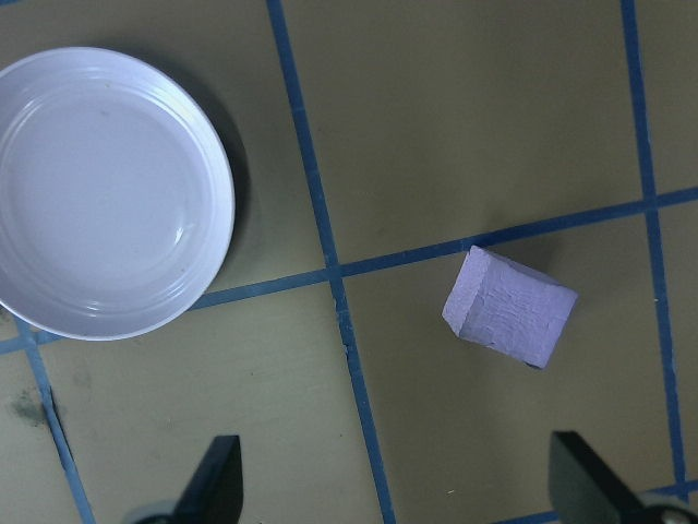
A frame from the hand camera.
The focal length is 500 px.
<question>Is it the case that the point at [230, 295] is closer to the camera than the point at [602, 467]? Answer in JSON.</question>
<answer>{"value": false}</answer>
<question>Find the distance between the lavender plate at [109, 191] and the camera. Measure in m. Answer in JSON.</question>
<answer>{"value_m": 0.361}</answer>
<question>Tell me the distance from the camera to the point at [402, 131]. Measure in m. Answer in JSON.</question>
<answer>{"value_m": 0.360}</answer>
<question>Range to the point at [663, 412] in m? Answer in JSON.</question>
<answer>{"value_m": 0.396}</answer>
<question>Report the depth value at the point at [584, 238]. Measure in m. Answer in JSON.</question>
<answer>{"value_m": 0.373}</answer>
